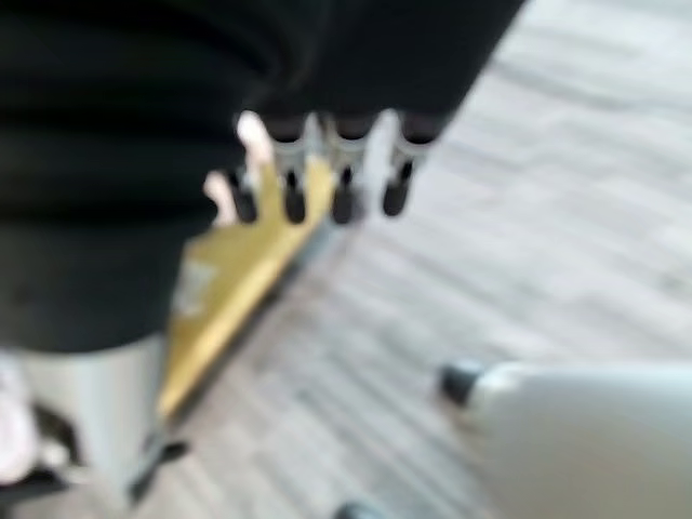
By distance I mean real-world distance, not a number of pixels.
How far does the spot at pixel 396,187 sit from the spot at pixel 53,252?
Around 11.5 cm
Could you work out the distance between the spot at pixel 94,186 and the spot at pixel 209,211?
Around 2.3 cm
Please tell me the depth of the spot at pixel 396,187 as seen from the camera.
Around 14.1 cm
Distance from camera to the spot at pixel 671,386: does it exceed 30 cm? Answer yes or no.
No
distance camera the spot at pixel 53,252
Around 7.2 cm
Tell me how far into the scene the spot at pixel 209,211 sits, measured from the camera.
Around 8.3 cm
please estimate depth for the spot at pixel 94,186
Around 6.6 cm
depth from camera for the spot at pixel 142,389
Around 14.9 cm
